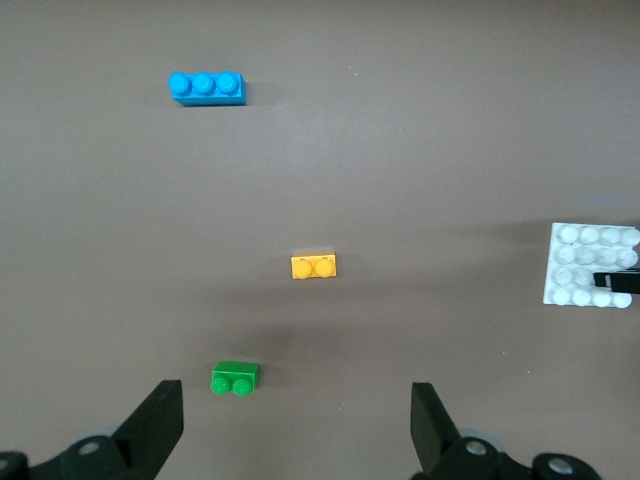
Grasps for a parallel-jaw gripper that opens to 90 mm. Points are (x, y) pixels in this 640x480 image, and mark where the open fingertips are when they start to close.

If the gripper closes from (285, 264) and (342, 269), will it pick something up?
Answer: Yes

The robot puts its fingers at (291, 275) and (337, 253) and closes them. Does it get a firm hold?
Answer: Yes

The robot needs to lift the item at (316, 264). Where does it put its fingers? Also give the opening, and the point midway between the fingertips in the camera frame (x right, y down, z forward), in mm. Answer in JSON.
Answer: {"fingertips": [[312, 247], [315, 281]], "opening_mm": 50, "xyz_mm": [-14, 30, 568]}

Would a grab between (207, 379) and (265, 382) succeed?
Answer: Yes

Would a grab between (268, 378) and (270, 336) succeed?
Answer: No

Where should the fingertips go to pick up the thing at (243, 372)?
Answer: [[233, 353], [233, 396]]

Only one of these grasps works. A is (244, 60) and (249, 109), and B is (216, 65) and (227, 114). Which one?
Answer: B

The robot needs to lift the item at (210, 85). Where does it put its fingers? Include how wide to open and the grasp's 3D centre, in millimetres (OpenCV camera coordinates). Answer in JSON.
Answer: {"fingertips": [[208, 69], [210, 109]], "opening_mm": 53, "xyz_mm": [-157, -214, 534]}

